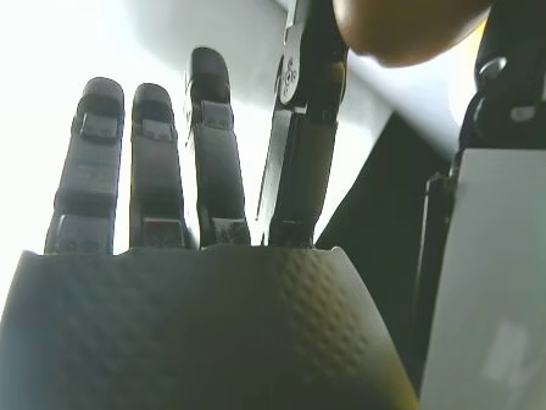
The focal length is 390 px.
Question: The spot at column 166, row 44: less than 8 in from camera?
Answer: nope

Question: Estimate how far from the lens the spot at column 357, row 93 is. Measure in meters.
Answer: about 0.49 m

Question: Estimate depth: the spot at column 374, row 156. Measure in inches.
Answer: about 23 in

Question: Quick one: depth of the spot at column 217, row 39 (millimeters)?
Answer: about 346 mm

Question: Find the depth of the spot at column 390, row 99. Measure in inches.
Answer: about 19 in

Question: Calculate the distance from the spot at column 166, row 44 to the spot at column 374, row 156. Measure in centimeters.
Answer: about 37 cm

